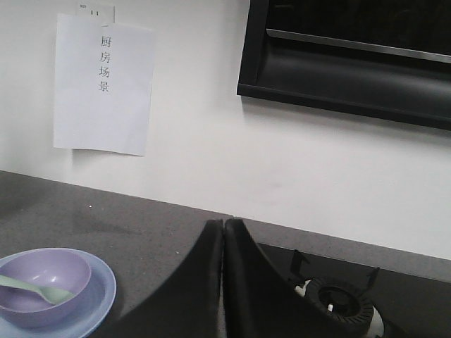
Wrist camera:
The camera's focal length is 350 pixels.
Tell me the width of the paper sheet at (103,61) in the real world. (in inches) 7.8 inches.
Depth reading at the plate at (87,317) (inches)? 19.0 inches.
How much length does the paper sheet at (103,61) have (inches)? 11.1 inches.
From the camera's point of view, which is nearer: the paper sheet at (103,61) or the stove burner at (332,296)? The stove burner.
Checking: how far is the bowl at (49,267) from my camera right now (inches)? 22.7 inches.
